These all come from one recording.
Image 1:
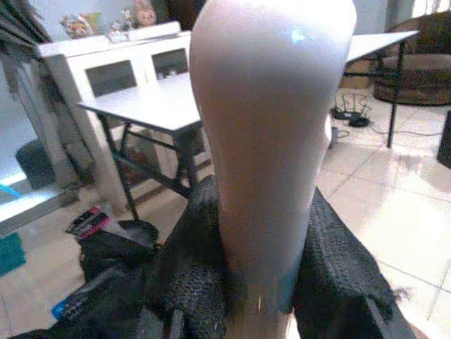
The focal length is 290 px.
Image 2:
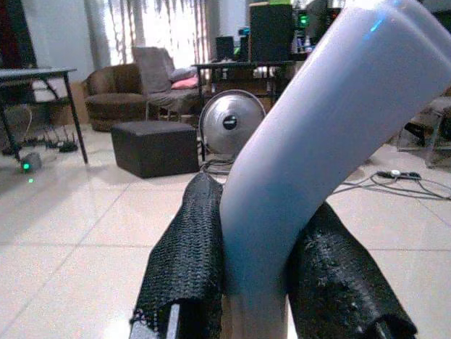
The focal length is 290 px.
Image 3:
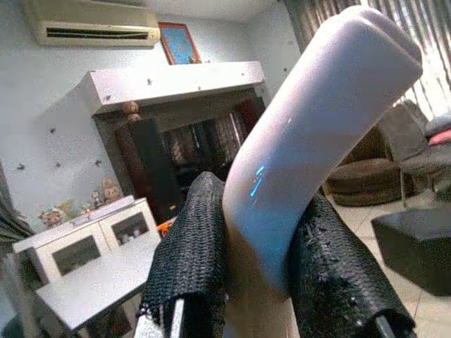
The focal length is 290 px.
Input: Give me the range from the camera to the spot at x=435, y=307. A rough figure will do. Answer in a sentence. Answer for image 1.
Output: From where the picture was taken, the spot at x=435, y=307 is about 85 centimeters away.
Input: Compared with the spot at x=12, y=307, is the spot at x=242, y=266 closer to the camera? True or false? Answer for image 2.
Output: true
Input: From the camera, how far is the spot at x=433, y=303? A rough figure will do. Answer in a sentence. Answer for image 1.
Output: The camera is separated from the spot at x=433, y=303 by 86 centimeters.
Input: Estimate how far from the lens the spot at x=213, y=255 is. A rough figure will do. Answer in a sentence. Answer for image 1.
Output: The distance from the camera to the spot at x=213, y=255 is 6 centimeters.
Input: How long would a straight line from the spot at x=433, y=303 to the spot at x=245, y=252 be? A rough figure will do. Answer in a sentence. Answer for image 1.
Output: The spot at x=433, y=303 and the spot at x=245, y=252 sit about 108 centimeters from each other.
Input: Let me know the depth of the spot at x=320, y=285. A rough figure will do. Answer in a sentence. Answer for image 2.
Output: The camera's distance to the spot at x=320, y=285 comes out to 6 centimeters.
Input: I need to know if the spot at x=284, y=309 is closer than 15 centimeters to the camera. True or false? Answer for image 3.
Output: true
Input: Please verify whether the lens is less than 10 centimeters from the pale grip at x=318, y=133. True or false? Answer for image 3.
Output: true
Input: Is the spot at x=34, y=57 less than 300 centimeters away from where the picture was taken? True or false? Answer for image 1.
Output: true
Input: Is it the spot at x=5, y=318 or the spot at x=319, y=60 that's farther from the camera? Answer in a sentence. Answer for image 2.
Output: Comparing the spot at x=5, y=318 with the spot at x=319, y=60, the object at greater depth is the spot at x=5, y=318.
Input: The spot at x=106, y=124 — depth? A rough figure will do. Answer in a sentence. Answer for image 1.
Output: From the look of it, the spot at x=106, y=124 is 107 centimeters from the camera.
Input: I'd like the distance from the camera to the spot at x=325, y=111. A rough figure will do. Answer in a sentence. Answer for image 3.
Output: The camera is separated from the spot at x=325, y=111 by 6 centimeters.
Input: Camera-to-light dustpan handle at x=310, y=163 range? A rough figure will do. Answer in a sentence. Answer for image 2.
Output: From the lens, the light dustpan handle at x=310, y=163 is about 6 centimeters away.
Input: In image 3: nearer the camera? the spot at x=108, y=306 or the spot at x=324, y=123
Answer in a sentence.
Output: Comparing the spot at x=108, y=306 and the spot at x=324, y=123, the smaller distance from the camera belongs to the spot at x=324, y=123.
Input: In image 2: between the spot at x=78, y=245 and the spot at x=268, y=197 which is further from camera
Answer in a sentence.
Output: Of the spot at x=78, y=245 and the spot at x=268, y=197, the more distant from the viewpoint is the spot at x=78, y=245.
